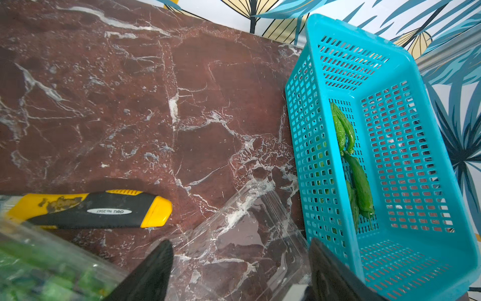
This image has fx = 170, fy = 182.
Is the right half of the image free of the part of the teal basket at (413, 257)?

no

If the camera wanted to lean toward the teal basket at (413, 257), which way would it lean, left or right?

right

